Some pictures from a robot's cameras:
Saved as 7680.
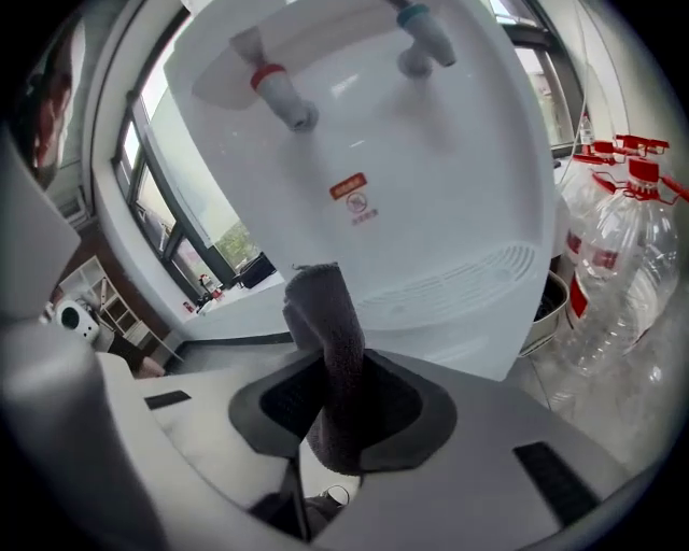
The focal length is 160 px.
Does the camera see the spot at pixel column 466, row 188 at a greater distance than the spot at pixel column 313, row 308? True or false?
True
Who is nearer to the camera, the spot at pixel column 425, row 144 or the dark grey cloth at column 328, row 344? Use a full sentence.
In this photo, of the spot at pixel column 425, row 144 and the dark grey cloth at column 328, row 344, the one closer to the camera is the dark grey cloth at column 328, row 344.
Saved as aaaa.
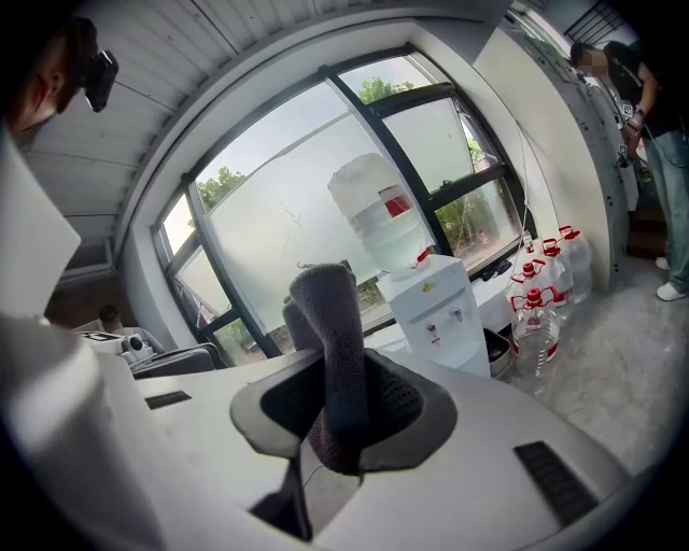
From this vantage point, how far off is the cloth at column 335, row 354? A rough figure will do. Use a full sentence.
The estimated depth of the cloth at column 335, row 354 from the camera is 0.09 meters.
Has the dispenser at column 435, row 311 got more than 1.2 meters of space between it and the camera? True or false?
False
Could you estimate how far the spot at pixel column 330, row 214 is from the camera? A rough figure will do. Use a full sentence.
In camera coordinates, the spot at pixel column 330, row 214 has a depth of 1.18 meters.
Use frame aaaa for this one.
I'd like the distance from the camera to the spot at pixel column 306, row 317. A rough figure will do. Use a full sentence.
The spot at pixel column 306, row 317 is at a depth of 0.10 meters.
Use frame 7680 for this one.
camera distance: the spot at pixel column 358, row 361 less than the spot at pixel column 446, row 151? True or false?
True
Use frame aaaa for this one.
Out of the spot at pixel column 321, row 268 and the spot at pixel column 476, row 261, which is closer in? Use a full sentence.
Looking at the spot at pixel column 321, row 268 and the spot at pixel column 476, row 261, what sits nearer the lens is the spot at pixel column 321, row 268.
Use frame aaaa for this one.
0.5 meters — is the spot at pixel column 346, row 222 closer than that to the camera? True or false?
False
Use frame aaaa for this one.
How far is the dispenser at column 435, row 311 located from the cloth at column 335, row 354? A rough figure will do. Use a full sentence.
The estimated distance from the cloth at column 335, row 354 to the dispenser at column 435, row 311 is 0.58 meters.
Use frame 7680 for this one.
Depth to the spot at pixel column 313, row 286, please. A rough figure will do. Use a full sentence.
The z-distance from the camera to the spot at pixel column 313, row 286 is 0.10 meters.
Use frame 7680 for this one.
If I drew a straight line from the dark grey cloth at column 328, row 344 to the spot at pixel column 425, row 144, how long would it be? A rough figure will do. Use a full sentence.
The segment joining the dark grey cloth at column 328, row 344 and the spot at pixel column 425, row 144 has a length of 0.17 meters.
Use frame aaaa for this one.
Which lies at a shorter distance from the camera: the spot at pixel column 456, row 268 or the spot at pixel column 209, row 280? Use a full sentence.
Between the spot at pixel column 456, row 268 and the spot at pixel column 209, row 280, the one that comes first in depth is the spot at pixel column 456, row 268.
